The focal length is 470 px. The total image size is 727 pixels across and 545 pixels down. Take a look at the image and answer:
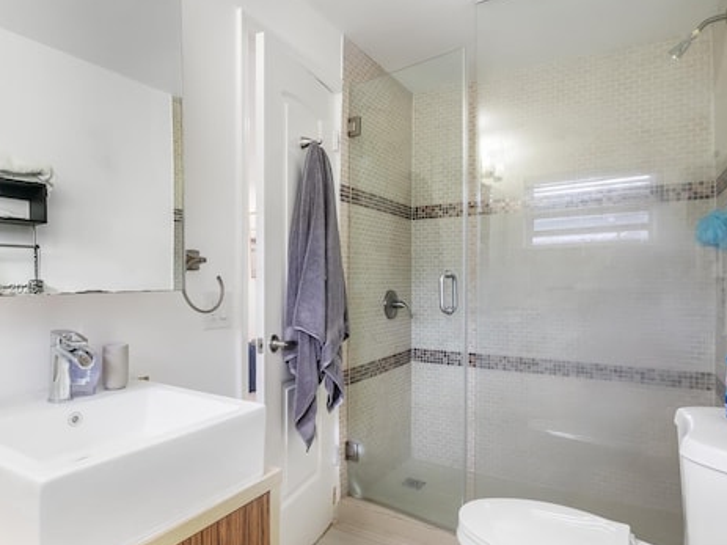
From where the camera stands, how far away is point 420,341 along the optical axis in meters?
2.74

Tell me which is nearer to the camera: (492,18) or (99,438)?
(99,438)

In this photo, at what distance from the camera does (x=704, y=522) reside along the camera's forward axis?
1.12 meters

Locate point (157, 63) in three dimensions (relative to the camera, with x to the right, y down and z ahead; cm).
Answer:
(-60, -60, 134)

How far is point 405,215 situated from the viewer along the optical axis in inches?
107

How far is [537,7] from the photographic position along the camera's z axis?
7.04ft

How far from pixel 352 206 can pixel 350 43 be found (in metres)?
0.84

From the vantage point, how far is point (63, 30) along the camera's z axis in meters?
1.12

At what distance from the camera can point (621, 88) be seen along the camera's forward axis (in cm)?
214

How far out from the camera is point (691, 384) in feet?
6.60

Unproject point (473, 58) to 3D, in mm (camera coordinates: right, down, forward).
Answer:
(543, -1067, 2415)

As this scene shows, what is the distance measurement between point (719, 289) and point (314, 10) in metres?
2.05

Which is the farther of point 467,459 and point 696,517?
point 467,459

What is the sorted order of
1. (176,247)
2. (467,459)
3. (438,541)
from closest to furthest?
(176,247)
(438,541)
(467,459)

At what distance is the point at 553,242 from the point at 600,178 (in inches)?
13.3

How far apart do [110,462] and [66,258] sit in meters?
0.61

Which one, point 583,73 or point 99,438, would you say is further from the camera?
point 583,73

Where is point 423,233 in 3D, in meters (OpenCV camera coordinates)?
(0.34, -0.22, 2.72)

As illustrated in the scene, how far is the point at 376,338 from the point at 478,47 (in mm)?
1540

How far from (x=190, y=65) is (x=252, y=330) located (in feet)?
3.07

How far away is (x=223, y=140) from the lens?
1.62 meters

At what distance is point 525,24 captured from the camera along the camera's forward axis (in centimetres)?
220

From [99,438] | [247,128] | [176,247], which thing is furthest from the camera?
[247,128]
